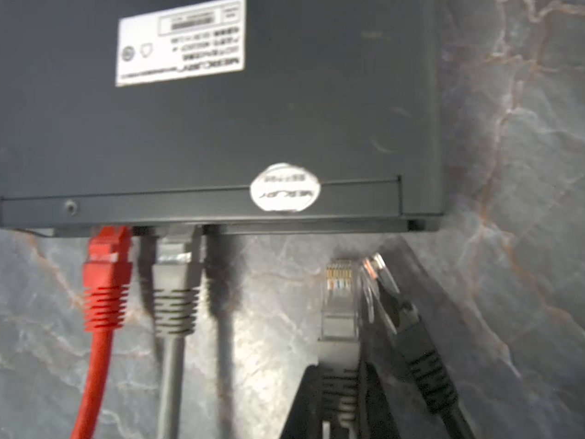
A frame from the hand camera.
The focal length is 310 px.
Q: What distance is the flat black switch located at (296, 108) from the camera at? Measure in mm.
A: Roughly 86 mm.
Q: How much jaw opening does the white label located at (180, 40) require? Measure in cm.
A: Close to 2.2 cm.
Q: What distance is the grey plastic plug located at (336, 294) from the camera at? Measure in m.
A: Depth: 0.096 m.
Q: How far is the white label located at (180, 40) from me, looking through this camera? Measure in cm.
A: It's 9.7 cm away.
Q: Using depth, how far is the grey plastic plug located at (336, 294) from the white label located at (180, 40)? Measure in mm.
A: About 89 mm apart.
